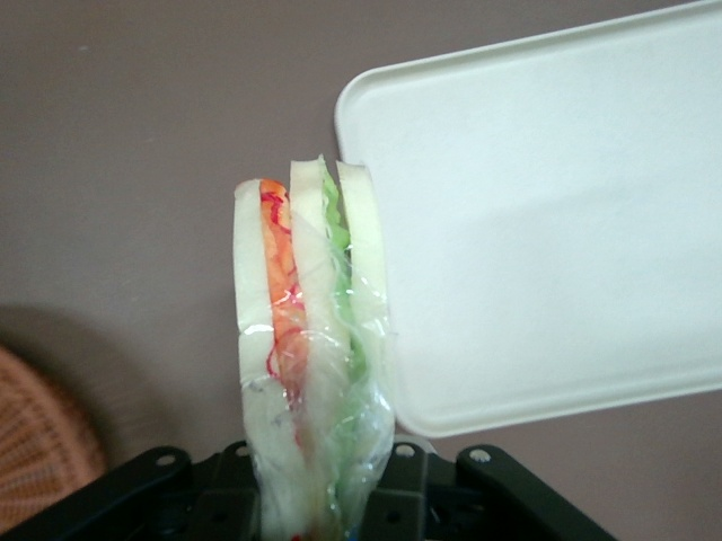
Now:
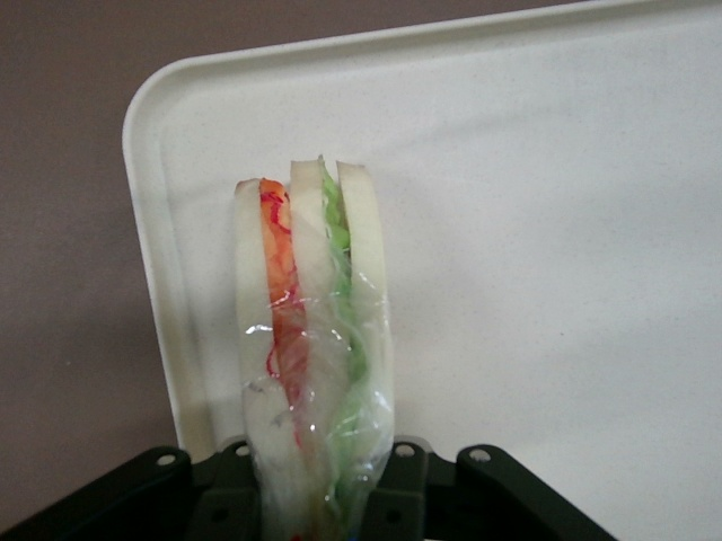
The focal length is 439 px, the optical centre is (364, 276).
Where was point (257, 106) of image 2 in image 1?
[407, 95]
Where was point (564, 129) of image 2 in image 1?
[593, 96]
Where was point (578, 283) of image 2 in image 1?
[609, 190]
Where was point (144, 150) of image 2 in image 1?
[343, 123]
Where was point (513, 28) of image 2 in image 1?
[557, 40]
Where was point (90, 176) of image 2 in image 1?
[308, 141]
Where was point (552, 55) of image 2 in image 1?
[582, 54]
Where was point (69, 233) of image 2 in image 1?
hidden
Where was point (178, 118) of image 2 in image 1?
[361, 104]
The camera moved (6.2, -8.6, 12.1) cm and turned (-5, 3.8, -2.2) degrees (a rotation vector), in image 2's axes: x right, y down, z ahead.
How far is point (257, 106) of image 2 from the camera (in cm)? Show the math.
Same point in image 1: (407, 95)
Lens distortion: small
With the camera's turn undone = (407, 95) rotated by (5, -3.8, 2.2) degrees = (387, 51)
Shift in x = 387 - 257 = 130 px
Pixels from centre = 387 - 364 = 23 px
Depth = (focal length · move right - pixels from centre · move ahead) / shift = (439 · 6.2 - 23 · 12.1) / 130 = (2721.8 - 278.3) / 130 = 2443.5 / 130 = 18.8 cm
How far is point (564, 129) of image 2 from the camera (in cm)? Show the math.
Same point in image 1: (593, 96)
Lens distortion: small
With the camera's turn undone = (593, 96) rotated by (5, -3.8, 2.2) degrees = (573, 65)
Shift in y = 65 - 129 = -64 px
Pixels from centre = 65 - 276 = -211 px
Depth = (focal length · move down - pixels from centre · move ahead) / shift = (439 · (-8.6) - (-211) · 12.1) / (-64) = (-3775.4 - (-2553.1)) / (-64) = -1222.3 / (-64) = 19.1 cm
